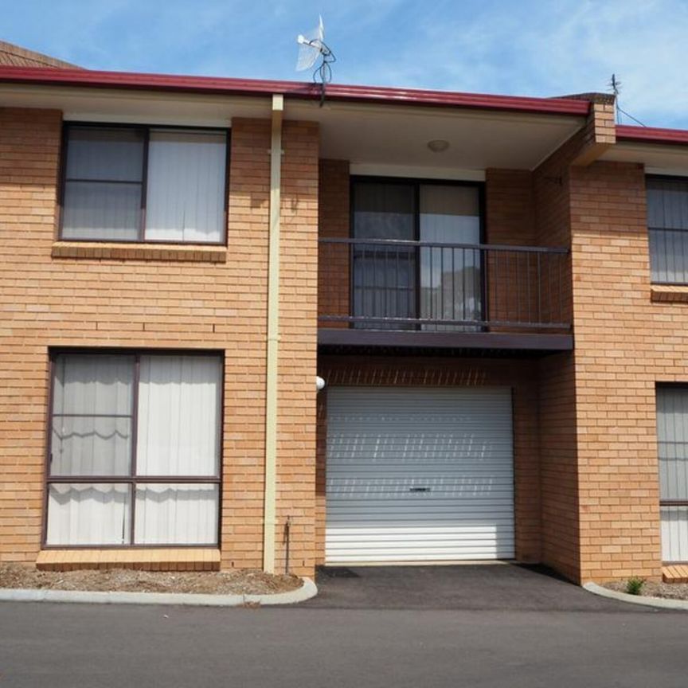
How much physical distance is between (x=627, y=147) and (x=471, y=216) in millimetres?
2271

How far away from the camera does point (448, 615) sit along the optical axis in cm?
770

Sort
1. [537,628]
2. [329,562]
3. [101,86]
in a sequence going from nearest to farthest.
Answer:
[537,628] → [101,86] → [329,562]

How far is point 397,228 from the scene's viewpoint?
36.0 feet

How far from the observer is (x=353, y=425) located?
10797 millimetres

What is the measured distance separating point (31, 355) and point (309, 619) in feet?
13.9

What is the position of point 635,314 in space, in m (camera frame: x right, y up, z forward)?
(3.62, 0.37, 9.96)

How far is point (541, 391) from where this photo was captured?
35.6ft

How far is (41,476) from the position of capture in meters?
8.70

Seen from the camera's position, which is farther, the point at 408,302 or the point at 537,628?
the point at 408,302

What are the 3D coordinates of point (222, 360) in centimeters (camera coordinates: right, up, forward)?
(-139, -19, 918)

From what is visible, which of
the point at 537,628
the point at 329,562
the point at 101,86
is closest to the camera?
the point at 537,628

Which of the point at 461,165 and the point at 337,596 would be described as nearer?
the point at 337,596

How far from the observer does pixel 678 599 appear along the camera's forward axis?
8.74 m

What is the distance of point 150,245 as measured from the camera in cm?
918

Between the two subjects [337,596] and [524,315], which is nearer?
[337,596]

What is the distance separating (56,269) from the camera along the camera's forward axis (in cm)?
902

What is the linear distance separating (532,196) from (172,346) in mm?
5489

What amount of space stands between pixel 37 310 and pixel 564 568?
692 cm

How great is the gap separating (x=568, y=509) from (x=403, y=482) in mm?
2201

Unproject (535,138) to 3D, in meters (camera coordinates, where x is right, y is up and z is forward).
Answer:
(2.42, 2.60, 10.12)

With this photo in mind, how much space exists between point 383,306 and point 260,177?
8.13 ft

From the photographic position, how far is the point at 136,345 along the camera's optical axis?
8953 millimetres
